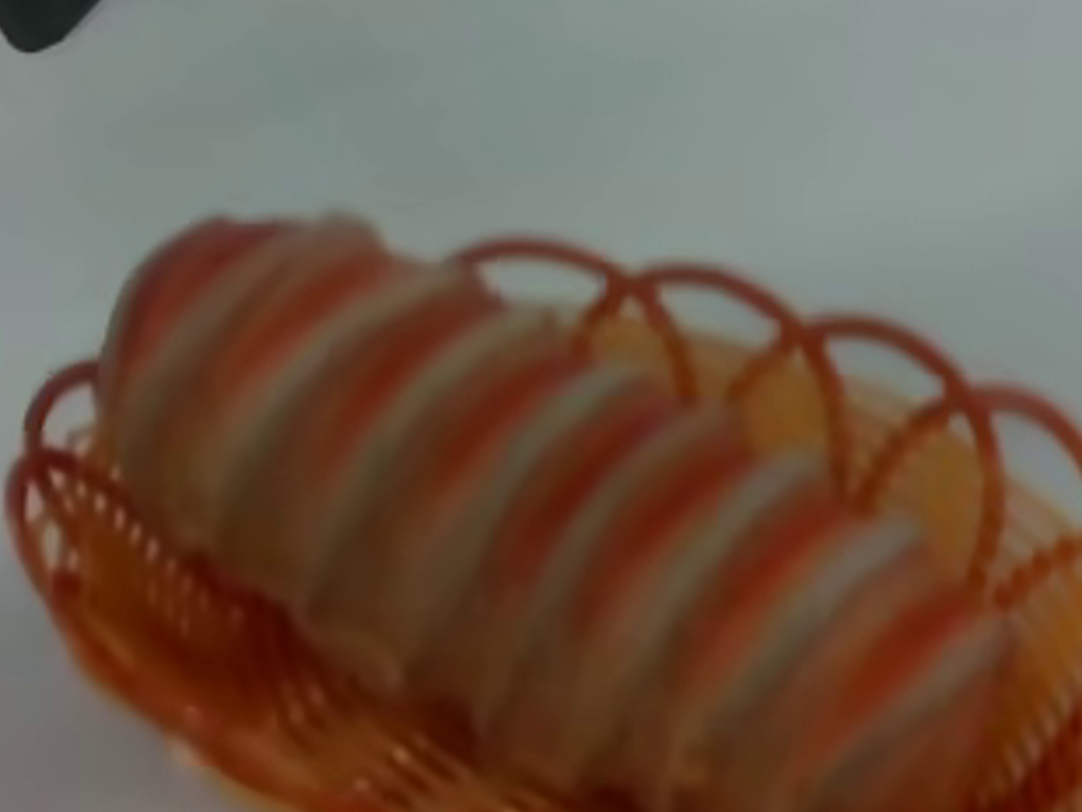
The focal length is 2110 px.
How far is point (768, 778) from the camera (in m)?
0.29
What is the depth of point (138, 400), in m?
0.33
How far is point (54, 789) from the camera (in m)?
0.34
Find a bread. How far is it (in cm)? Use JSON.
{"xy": [537, 544], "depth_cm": 30.4}
